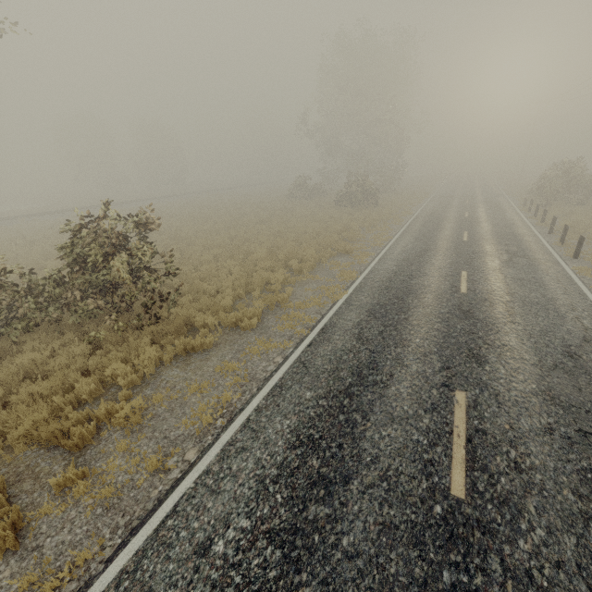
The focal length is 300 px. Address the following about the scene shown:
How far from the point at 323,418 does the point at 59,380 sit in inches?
247

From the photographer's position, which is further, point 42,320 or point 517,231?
point 517,231

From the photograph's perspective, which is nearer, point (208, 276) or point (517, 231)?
point (208, 276)

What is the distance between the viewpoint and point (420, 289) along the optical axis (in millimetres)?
10328

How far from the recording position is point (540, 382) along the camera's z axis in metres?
5.97

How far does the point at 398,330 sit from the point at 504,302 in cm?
394

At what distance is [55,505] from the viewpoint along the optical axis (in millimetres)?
4465

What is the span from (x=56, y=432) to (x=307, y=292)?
8032 millimetres

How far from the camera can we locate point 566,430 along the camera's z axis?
493 cm

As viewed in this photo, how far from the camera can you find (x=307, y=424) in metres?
5.34

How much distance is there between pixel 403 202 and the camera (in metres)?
31.5

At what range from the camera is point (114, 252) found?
8148mm

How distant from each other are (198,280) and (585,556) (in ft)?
39.5

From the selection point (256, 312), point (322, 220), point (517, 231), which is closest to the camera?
point (256, 312)

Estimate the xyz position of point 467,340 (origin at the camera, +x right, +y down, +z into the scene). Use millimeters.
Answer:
(4275, 1118, 7375)

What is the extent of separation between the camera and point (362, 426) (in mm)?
5188

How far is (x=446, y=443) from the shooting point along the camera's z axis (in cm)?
479

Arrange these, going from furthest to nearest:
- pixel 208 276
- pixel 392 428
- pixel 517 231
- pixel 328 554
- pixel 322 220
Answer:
pixel 322 220 → pixel 517 231 → pixel 208 276 → pixel 392 428 → pixel 328 554

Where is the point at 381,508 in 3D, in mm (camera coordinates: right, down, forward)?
(1145, 2841, 3961)

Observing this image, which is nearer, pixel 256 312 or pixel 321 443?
pixel 321 443
